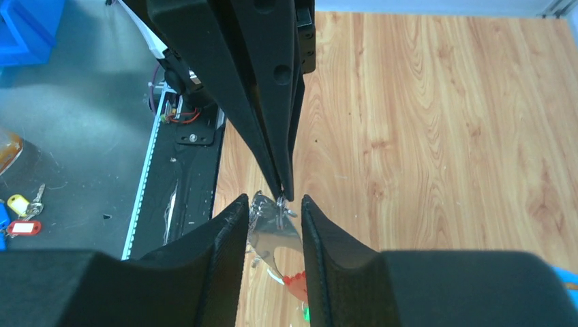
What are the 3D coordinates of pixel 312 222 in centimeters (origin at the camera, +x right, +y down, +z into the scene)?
(0.9, 2.1, 10.3)

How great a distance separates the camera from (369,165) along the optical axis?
0.514 metres

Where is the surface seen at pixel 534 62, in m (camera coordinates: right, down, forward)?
(0.506, -0.203, 0.594)

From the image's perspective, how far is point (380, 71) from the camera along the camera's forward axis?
0.587 metres

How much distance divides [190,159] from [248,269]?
21.3cm

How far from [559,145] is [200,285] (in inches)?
27.30

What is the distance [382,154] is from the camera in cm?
52.1

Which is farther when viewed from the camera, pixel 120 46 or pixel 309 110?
pixel 120 46

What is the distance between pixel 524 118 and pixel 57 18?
97.4 centimetres

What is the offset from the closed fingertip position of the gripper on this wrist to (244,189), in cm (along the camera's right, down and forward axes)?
(-6.5, 2.8, 35.0)

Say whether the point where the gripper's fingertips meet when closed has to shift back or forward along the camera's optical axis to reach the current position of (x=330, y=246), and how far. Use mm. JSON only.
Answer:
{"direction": "back", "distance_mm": 68}

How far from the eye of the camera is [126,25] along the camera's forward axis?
0.634m

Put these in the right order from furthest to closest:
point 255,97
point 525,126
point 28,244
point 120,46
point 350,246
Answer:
point 120,46 → point 525,126 → point 28,244 → point 255,97 → point 350,246

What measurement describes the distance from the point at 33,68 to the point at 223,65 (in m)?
0.700

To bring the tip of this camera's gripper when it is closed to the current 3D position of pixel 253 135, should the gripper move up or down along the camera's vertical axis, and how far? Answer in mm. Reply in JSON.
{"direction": "up", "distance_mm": 33}

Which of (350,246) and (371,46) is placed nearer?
(350,246)

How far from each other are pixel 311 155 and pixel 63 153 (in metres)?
0.447

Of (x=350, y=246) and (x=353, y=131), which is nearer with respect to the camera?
(x=350, y=246)

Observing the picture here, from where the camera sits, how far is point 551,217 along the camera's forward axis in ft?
1.571

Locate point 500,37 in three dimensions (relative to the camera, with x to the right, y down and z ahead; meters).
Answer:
(0.456, -0.265, 0.618)

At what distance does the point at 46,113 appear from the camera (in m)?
0.556

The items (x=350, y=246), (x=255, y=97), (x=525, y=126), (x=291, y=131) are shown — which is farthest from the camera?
(x=525, y=126)

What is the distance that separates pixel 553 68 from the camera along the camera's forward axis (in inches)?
23.15

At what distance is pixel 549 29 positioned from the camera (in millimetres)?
624

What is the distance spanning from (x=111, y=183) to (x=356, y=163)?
426 millimetres

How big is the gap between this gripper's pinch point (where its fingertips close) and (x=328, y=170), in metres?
0.371

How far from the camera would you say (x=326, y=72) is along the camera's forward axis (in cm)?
58.7
